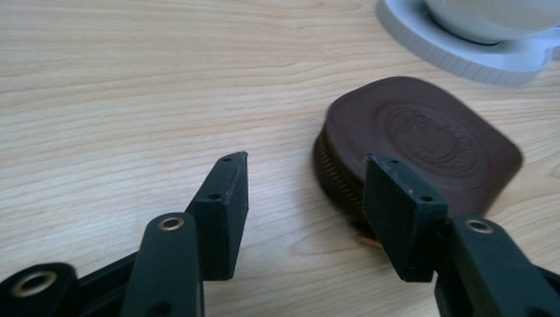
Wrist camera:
Judging from the image, how far is the pouch at (x=423, y=144) from pixel (x=107, y=171)?
A) 20.8 inches B) 9.1 inches C) 6.0 inches D) 13.7 inches
Answer: C) 6.0 inches
Judging from the image, how far is pixel (x=441, y=124) from pixel (x=539, y=259)?
A) 5.2 inches B) 3.4 inches C) 7.9 inches D) 11.9 inches
Answer: B) 3.4 inches
Judging from the image, how far is pixel (x=225, y=194) from pixel (x=299, y=184)?
A) 1.5 inches B) 3.1 inches C) 13.6 inches D) 6.5 inches
Answer: B) 3.1 inches
Judging from the image, how far is pixel (x=21, y=175) from pixel (x=48, y=115)?
A) 2.4 inches B) 1.4 inches
Answer: B) 1.4 inches
Distance from camera to pixel (x=21, y=175): does it exceed 3 inches?
A) No B) Yes
Answer: B) Yes
So how far away from us is pixel (x=48, y=115) in this picture?
A) 3.4 inches B) 5.8 inches
Answer: B) 5.8 inches
